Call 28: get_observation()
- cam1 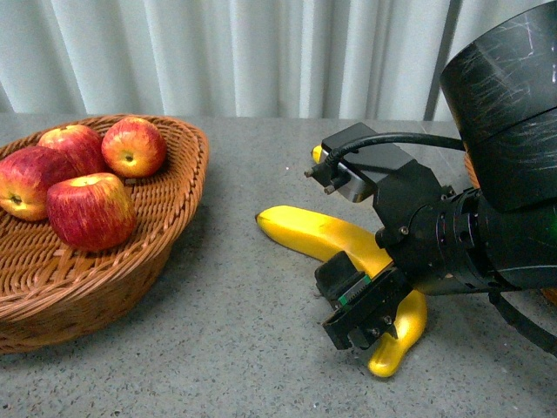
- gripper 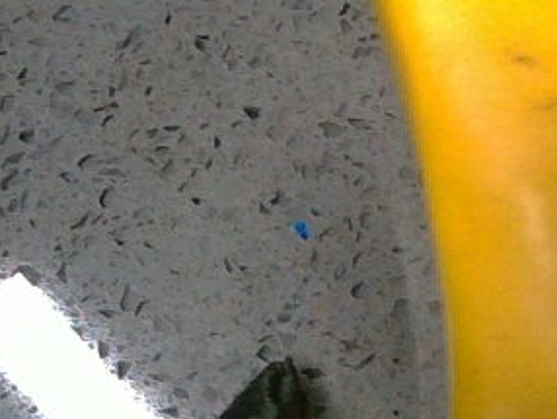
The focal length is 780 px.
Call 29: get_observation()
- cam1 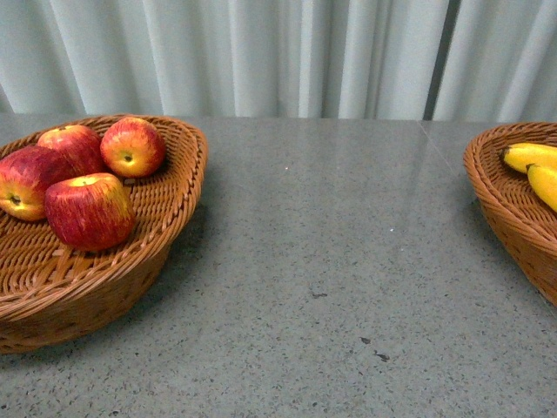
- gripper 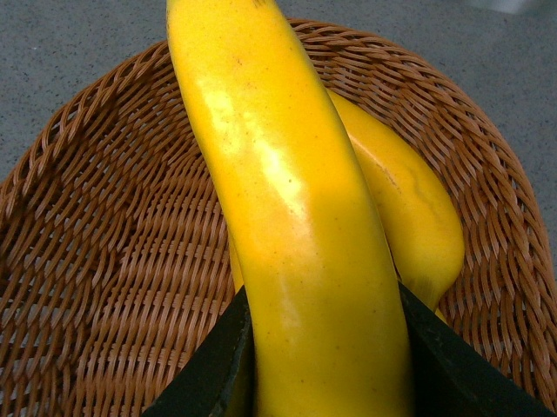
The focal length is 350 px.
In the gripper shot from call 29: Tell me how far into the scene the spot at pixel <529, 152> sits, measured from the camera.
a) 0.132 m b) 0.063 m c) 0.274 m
c
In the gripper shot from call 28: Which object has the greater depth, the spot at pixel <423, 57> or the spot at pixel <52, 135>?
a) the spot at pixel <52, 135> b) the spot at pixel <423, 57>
a
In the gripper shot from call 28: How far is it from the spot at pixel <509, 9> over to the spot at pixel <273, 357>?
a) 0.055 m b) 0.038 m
a
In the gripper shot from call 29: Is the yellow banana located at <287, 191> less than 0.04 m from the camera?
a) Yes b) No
b
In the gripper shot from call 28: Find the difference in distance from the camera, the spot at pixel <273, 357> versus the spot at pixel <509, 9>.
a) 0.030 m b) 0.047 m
a
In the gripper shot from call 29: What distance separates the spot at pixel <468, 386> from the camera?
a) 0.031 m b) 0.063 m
b
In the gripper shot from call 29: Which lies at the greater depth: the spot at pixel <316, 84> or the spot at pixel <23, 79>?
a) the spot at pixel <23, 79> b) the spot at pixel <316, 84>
a
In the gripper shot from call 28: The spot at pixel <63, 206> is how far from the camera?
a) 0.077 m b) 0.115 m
b
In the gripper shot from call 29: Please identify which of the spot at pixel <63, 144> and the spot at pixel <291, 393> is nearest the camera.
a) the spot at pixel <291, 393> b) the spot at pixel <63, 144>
a
